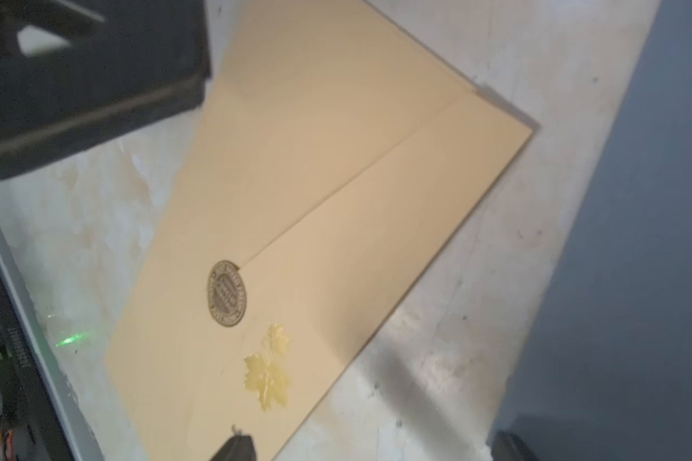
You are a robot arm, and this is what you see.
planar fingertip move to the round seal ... 61 millimeters to the left and 0 millimeters up.
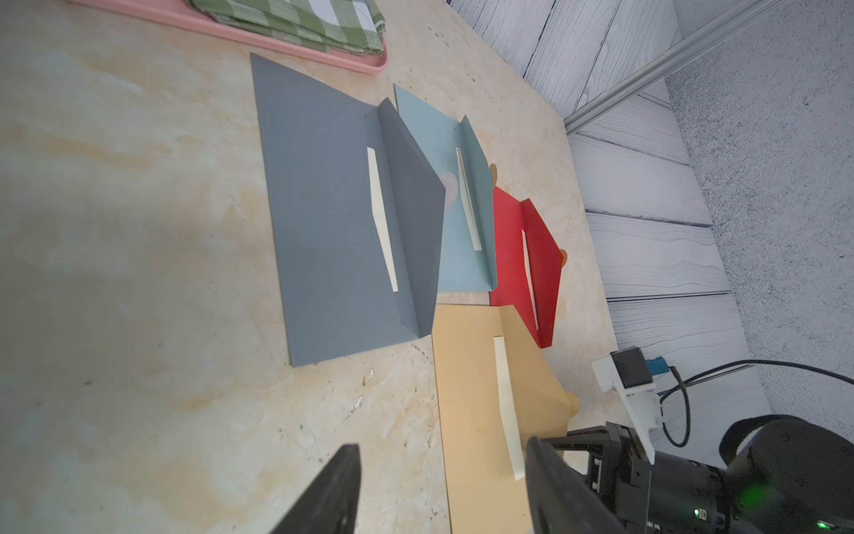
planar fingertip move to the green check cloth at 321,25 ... 99 millimeters to the left and 157 millimeters up.
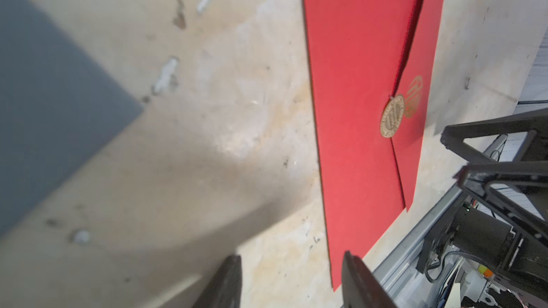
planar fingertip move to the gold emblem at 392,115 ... 64 millimeters to the right and 33 millimeters up.
